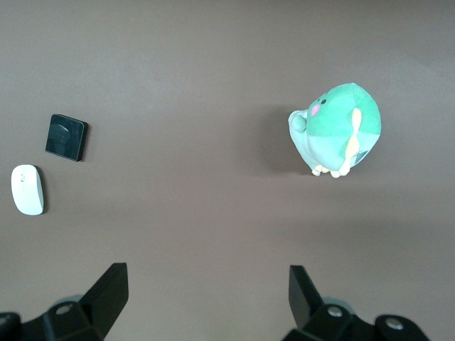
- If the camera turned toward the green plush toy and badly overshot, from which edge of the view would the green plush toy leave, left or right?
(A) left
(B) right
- A
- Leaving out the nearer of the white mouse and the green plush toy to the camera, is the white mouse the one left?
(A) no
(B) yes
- B
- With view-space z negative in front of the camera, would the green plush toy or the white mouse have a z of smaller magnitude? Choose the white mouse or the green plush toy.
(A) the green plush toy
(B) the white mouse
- A
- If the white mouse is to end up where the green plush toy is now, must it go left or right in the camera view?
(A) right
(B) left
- A
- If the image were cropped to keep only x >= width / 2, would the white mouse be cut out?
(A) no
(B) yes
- B
